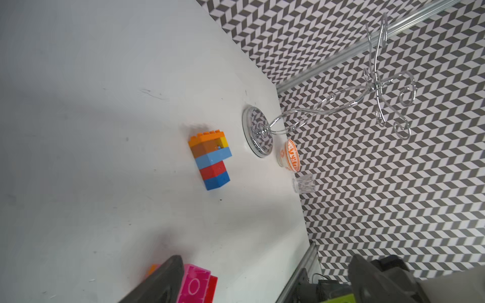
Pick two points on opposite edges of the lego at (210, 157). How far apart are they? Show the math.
Physical span ≈ 7.0 cm
Edges: (196, 164), (230, 150)
Span in pixels = √((230 - 196)² + (164 - 150)²) = 37 px
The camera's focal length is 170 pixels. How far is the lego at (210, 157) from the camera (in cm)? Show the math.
Distance = focal length · physical span / span in pixels = 170 · 7.0 / 37 = 32.2 cm
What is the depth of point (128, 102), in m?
0.229
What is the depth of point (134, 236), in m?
0.199
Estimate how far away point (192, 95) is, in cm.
33.9
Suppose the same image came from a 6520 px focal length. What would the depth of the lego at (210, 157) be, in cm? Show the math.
Distance = focal length · physical span / span in pixels = 6520 · 7.0 / 37 = 1233.5 cm
